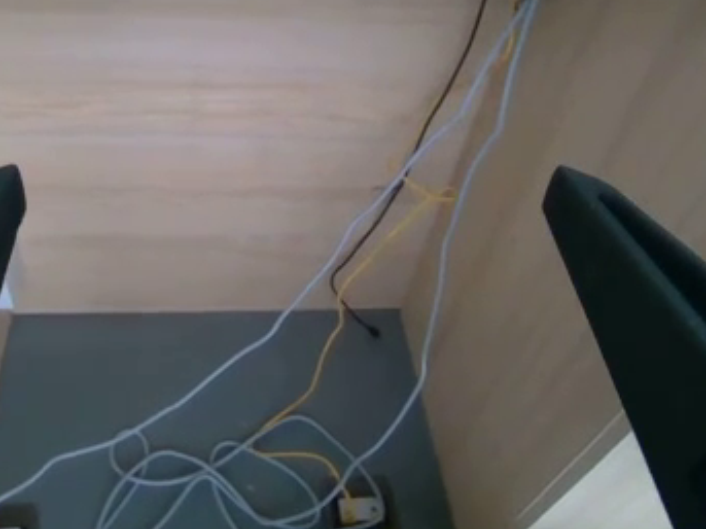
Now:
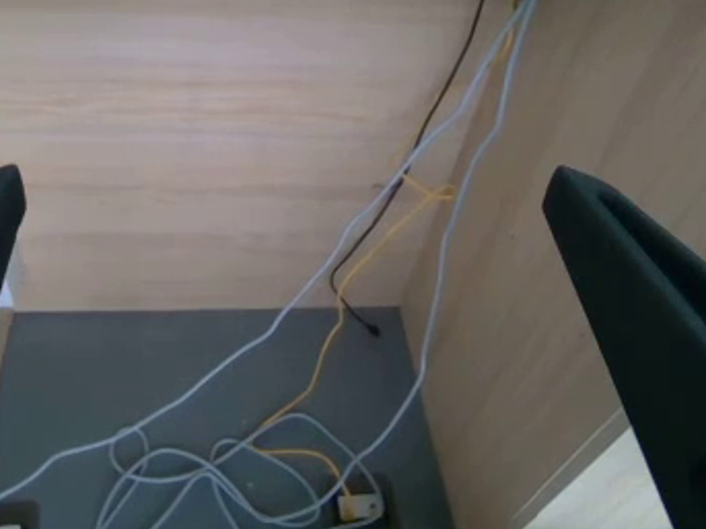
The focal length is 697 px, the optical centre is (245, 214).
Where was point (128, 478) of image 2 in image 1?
[128, 480]
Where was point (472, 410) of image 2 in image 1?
[473, 413]
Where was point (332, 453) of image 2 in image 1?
[332, 456]
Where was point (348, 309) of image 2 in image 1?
[349, 311]
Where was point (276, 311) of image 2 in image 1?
[277, 314]
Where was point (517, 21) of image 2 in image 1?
[518, 24]
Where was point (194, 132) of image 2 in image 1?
[194, 135]
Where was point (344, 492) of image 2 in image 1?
[345, 495]
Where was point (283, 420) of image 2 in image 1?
[283, 423]
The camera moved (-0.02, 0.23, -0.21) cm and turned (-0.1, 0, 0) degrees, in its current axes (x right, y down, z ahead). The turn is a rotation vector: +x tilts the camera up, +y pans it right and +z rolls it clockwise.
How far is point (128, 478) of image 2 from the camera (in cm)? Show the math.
Same point in image 1: (128, 480)
Lens distortion: small
Corrected for the turn = (128, 480) rotated by (0.1, 0, 0) degrees = (128, 479)
Parallax in y = 479 - 478 = 1 px, too small to triangulate
Depth ≈ 111.5 cm
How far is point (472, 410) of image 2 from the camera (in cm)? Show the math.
Same point in image 1: (473, 413)
Lens distortion: small
Corrected for the turn = (473, 413) rotated by (0.1, 0, 0) degrees = (473, 412)
Parallax in y = 412 - 410 = 2 px, too small to triangulate
Depth ≈ 103.8 cm
